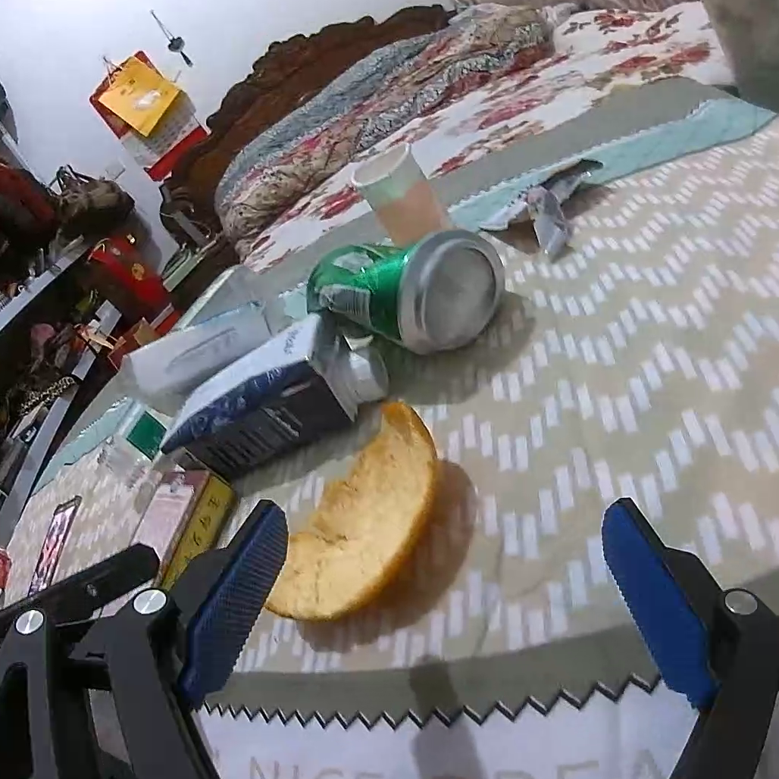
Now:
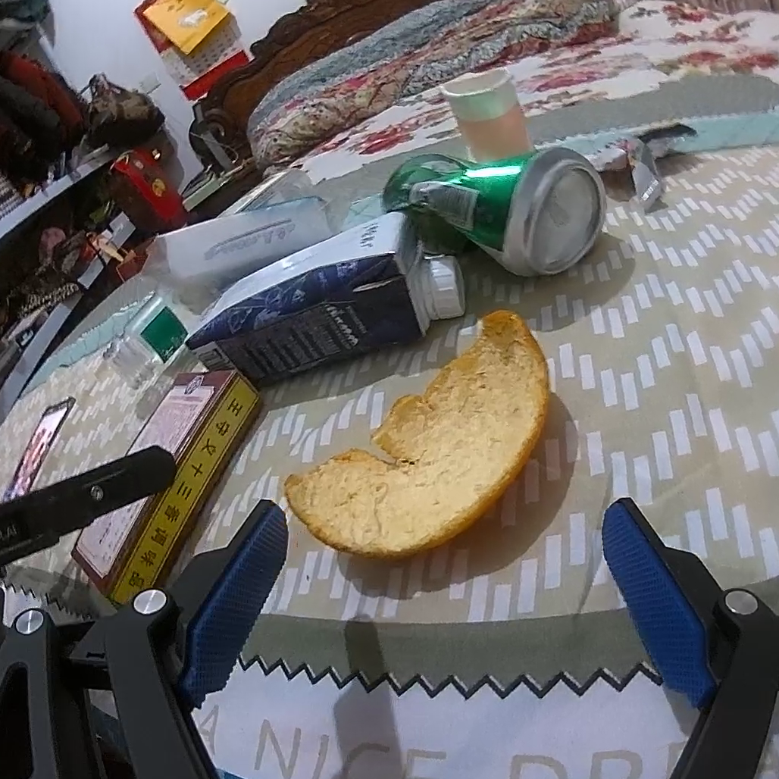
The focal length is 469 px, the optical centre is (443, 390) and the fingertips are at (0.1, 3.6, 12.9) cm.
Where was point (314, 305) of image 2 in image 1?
[255, 409]
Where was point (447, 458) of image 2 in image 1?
[370, 531]
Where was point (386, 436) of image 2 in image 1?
[320, 518]
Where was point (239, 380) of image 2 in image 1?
[213, 478]
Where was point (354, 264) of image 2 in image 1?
[279, 371]
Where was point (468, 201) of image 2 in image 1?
[363, 301]
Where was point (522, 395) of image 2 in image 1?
[421, 472]
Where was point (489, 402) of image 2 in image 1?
[400, 480]
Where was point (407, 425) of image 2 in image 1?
[337, 507]
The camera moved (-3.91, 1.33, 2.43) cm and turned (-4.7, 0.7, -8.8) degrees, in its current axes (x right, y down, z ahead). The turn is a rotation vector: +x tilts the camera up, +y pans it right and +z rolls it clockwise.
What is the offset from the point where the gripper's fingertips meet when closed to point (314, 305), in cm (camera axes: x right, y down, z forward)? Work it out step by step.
Same point in image 1: (255, 409)
Lens distortion: too large to triangulate
Estimated depth: about 18.8 cm
Right of the camera: about -5.3 cm
Down from the camera: about -3.6 cm
Offset = (right, down, depth) - fingertips = (-5.3, -3.6, 18.8) - (0.1, 3.6, 12.9) = (-5.4, -7.2, 5.9) cm
Between the fingers? no
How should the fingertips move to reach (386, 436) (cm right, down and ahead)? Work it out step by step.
Same point in image 1: (320, 518)
Lens distortion: too large to triangulate
Estimated depth: about 15.9 cm
Right of the camera = (x - centre x) * depth / focal length = (386 - 443) * 15.9 / 469 = -1.9 cm
Down from the camera = (y - centre y) * depth / focal length = (436 - 390) * 15.9 / 469 = 1.6 cm
Offset = (right, down, depth) - fingertips = (-1.9, 1.6, 15.9) - (0.1, 3.6, 12.9) = (-2.0, -2.0, 3.0) cm
Between the fingers? no
